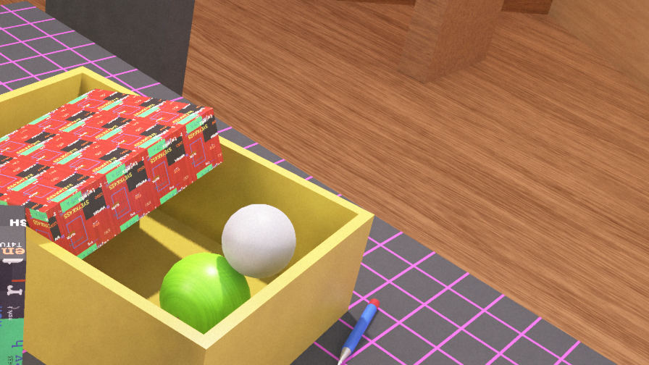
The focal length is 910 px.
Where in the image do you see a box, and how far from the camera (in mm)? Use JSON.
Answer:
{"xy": [104, 164], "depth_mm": 790}

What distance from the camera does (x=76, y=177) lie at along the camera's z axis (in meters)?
0.775

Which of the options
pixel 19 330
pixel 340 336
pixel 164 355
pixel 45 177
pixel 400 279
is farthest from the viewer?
pixel 400 279

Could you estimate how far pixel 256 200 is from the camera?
0.931 meters

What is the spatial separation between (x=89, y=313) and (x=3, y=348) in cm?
13.5

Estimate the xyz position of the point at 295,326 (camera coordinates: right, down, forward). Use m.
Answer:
(-0.026, 0.129, 0.817)

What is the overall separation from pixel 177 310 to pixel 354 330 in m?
0.186

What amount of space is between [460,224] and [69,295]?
2.169 metres

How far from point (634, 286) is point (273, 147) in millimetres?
1200

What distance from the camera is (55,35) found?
1337 millimetres

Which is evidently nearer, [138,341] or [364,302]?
[138,341]

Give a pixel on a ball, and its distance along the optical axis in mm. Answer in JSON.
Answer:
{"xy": [258, 240], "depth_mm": 788}

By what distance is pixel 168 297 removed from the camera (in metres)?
0.808

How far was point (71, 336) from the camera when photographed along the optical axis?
0.753 meters

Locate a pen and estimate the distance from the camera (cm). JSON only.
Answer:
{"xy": [358, 329], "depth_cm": 89.5}

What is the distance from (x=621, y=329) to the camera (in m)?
2.513

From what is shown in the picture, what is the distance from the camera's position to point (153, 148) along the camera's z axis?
0.815 m

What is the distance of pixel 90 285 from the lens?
0.715m

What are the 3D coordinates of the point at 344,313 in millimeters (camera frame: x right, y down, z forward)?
(20, 133, 927)

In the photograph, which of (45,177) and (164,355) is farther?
(45,177)
